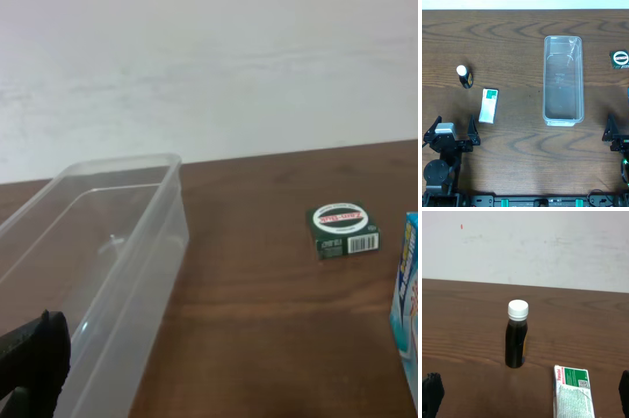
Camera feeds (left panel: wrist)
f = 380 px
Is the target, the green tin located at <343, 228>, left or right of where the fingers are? Right.
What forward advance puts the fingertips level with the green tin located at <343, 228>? 10.3 inches.
